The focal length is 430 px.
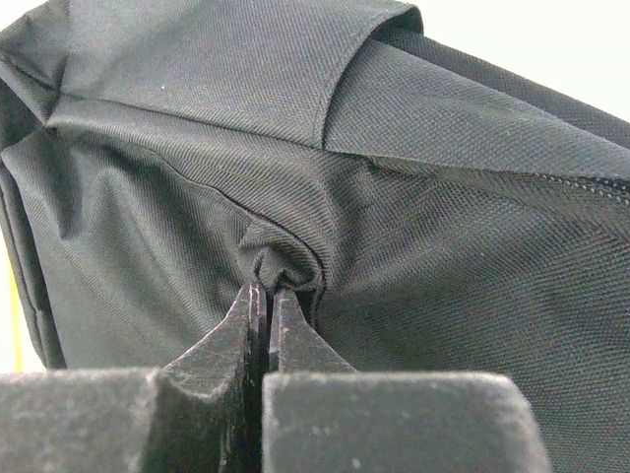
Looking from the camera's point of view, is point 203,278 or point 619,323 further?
point 203,278

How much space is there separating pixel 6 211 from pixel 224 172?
0.485ft

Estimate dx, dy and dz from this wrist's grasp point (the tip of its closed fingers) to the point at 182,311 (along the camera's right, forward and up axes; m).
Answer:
(-0.047, 0.045, -0.015)

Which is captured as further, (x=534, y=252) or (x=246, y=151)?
(x=246, y=151)

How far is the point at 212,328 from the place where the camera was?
18.0 cm

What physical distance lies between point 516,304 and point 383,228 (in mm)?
44

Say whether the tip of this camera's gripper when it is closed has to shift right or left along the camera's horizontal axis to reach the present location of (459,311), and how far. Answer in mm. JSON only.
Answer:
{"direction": "right", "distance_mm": 59}

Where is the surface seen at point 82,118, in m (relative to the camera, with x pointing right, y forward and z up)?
(-0.108, 0.190, 0.055)

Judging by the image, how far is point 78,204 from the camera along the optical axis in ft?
0.691

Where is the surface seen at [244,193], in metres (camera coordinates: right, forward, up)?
(-0.027, 0.161, 0.016)

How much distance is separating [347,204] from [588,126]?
6.8 centimetres

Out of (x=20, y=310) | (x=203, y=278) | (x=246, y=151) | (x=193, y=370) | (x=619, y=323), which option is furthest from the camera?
(x=20, y=310)

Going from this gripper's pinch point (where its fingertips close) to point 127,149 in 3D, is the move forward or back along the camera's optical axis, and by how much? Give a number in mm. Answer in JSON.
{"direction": "forward", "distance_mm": 47}

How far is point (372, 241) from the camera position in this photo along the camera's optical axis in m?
0.141

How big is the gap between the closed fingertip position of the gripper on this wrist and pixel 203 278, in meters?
0.044

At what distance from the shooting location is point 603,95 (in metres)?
0.154

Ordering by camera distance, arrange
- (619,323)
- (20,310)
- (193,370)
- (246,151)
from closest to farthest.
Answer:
(193,370) → (619,323) → (246,151) → (20,310)

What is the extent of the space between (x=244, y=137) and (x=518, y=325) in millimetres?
106

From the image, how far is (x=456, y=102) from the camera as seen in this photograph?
12.2cm

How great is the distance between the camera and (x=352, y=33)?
0.132 metres

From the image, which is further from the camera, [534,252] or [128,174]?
[128,174]

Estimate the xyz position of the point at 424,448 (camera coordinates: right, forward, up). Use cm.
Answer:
(0.8, 3.0, -1.5)

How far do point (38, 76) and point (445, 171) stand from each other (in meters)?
0.195

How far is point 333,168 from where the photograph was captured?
13.7 cm

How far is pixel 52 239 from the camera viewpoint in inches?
8.58

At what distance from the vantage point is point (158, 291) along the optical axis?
20.2 cm

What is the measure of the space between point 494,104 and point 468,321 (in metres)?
0.064
